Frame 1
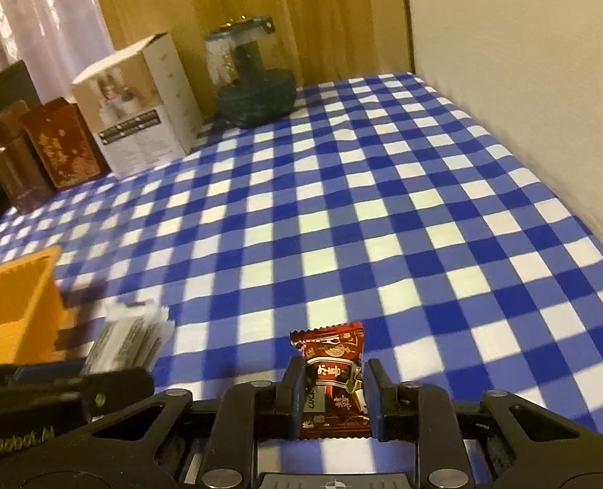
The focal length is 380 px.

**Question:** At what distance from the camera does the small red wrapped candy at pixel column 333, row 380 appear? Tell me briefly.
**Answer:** Looks like 13.3 cm.

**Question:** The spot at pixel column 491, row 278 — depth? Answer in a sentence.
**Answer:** That's 26.7 cm.

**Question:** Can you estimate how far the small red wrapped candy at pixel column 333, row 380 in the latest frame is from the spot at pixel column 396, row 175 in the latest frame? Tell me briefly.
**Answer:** roughly 30.2 cm

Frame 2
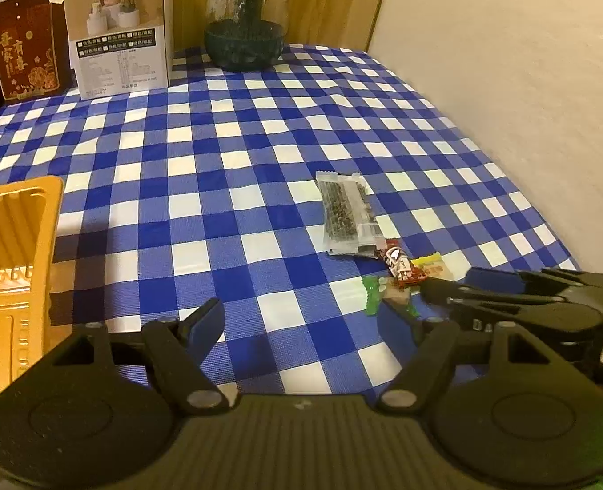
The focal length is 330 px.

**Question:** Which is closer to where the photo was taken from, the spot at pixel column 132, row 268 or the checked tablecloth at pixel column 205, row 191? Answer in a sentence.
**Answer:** The spot at pixel column 132, row 268 is nearer.

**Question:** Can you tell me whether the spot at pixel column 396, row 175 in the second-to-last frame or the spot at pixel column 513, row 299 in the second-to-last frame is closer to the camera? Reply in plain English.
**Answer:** Closer: the spot at pixel column 513, row 299 in the second-to-last frame

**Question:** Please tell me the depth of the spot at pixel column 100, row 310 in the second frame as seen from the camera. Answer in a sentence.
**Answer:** It's 19.8 cm away.

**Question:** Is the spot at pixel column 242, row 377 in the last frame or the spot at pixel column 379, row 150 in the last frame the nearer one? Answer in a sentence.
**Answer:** I'd say the spot at pixel column 242, row 377 in the last frame.

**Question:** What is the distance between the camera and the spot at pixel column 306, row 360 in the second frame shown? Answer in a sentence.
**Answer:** It's 20.5 cm away.

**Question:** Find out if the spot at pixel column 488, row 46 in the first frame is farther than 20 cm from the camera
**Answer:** yes

